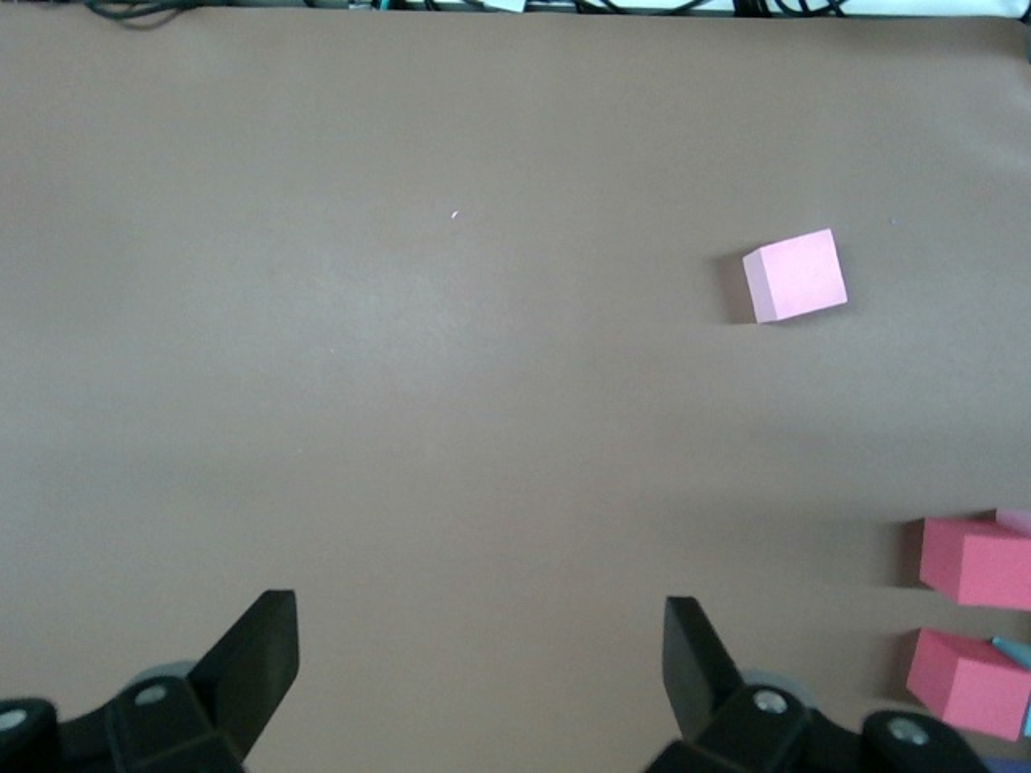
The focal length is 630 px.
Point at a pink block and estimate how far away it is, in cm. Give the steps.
Pixel: (793, 274)
Edge pixels: (784, 240), (804, 313)
Apparent size = √((804 - 784)² + (313 - 240)²) = 76 px
Actual size ≈ 6.3 cm
Distance from the camera = focal length × actual size / apparent size = 630 × 6.3 / 76 = 52.2 cm
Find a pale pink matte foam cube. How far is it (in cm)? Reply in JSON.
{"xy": [1007, 519], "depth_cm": 55.5}
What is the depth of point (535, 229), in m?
0.598
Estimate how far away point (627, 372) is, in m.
0.596
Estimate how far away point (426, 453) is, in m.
0.619
